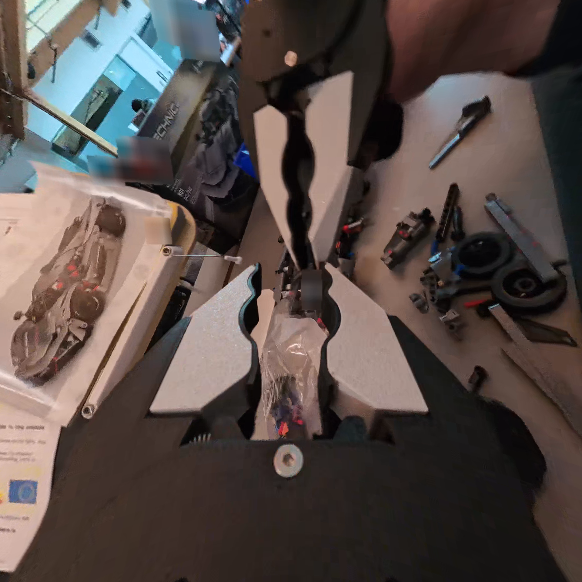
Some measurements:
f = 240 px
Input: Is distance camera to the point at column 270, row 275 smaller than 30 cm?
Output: No.
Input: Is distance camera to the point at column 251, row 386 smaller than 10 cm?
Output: Yes.
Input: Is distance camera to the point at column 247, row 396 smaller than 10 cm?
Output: Yes.
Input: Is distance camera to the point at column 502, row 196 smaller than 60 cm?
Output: Yes.
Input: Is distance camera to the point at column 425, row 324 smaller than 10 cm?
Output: No.
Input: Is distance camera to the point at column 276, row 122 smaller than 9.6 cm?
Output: No.
